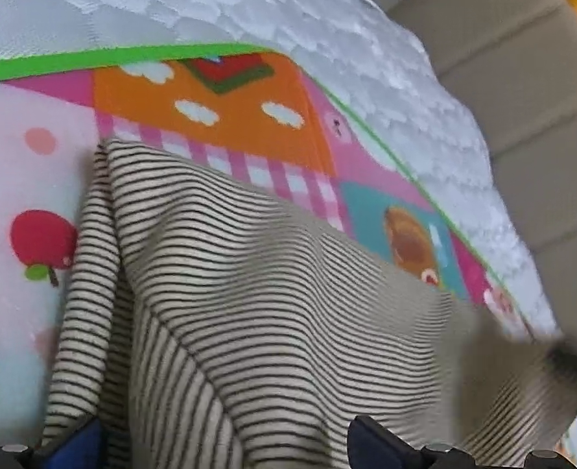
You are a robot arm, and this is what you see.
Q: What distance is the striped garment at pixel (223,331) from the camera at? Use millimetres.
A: 141mm.
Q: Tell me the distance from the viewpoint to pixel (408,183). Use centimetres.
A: 45.8cm.
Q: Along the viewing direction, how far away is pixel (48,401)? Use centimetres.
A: 13.7cm.
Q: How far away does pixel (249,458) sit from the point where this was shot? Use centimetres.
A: 11.7cm.
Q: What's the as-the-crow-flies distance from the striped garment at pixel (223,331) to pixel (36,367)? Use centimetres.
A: 6.4cm.
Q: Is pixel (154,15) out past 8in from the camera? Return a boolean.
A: True
